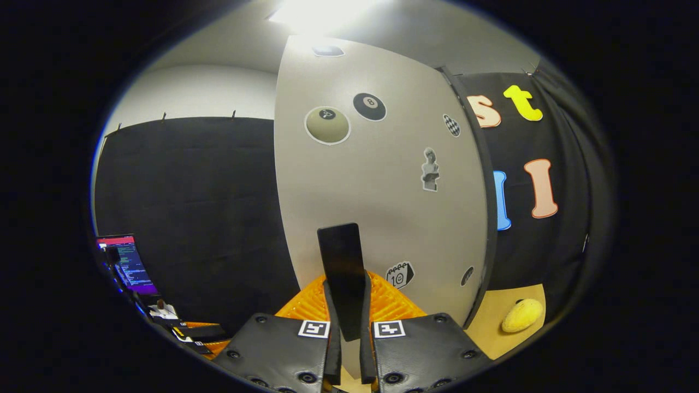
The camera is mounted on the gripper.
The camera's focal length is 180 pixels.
distance from camera to the cabinet door at (x=377, y=180)?
around 15.9 centimetres
Estimate how far from the lens the spot at pixel (x=371, y=220) is.
around 15.5 centimetres
What's the spatial distance between the cabinet door at (x=377, y=180) and the spot at pixel (x=353, y=107)?
around 9.0 centimetres
Between the spot at pixel (x=372, y=126) and the spot at pixel (x=311, y=325), how far is it?
around 18.6 centimetres
Is the distance from the camera to the spot at pixel (x=311, y=325) greater than the distance to the spot at pixel (x=372, y=126)? (Y/N)
N
Is the spot at pixel (x=301, y=266) further away from the camera than the spot at pixel (x=375, y=144)? (Y/N)
N
Estimate the camera's range to the spot at pixel (x=353, y=107).
around 15.6 centimetres
